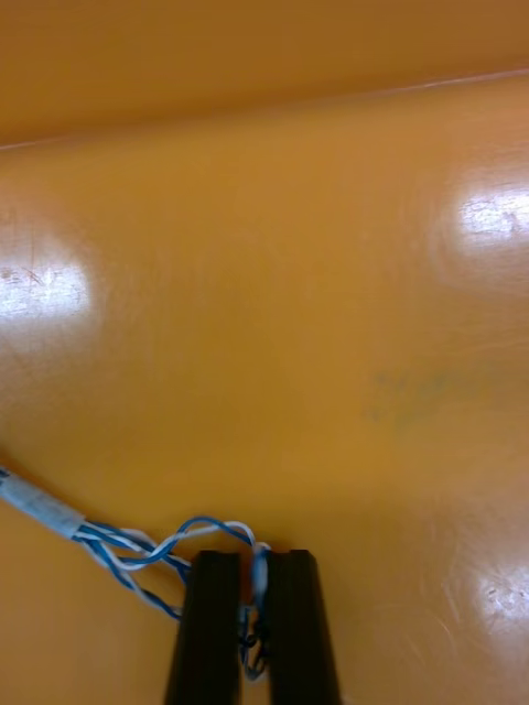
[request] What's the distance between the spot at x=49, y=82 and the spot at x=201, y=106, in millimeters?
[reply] 29 mm.
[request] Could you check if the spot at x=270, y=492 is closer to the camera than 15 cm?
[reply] Yes.
